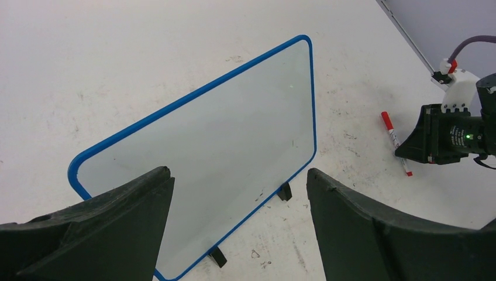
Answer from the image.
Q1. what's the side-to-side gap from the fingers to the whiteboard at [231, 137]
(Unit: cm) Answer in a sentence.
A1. The lateral shift required before the jaws line up with the whiteboard at [231, 137] is 1.3 cm to the left.

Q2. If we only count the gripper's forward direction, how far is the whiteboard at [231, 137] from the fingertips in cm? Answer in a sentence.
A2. Projected onto the approach axis, the distance from the fingertips to the whiteboard at [231, 137] comes to 10.8 cm.

